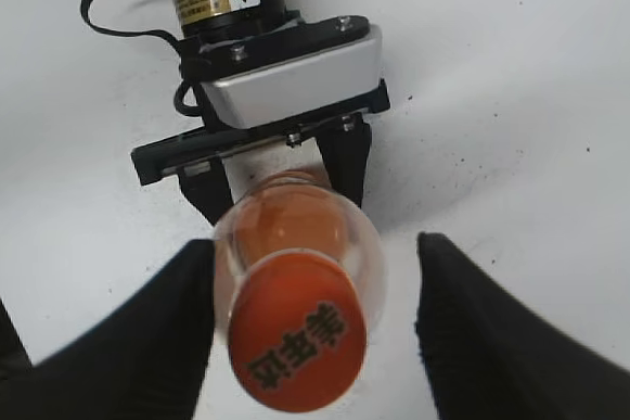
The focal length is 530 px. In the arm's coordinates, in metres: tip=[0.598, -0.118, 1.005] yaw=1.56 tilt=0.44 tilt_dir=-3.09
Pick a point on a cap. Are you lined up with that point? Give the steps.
Cap: at (296, 345)
Going straight down, the gripper lands at: (317, 280)
Gap right in the image: about -0.004 m
Gap up in the image: about -0.009 m
Image right, in the arm's axes = (cos(yaw), sin(yaw)) = (cos(1.56), sin(1.56)) = (0.011, 1.000)
Image up, in the arm's axes = (-sin(yaw), cos(yaw)) = (-1.000, 0.011)
Move = gap right * image right + gap up * image up = -0.004 * (0.011, 1.000) + (-0.009) * (-1.000, 0.011) = (0.009, -0.004) m
New position = tip + move = (0.598, -0.118) + (0.009, -0.004) = (0.607, -0.122) m
Distance to move = sqrt(0.009^2 + (-0.004)^2) = 0.010 m
Lined up (within 0.02 m)? 0.010 < 0.02, so yes
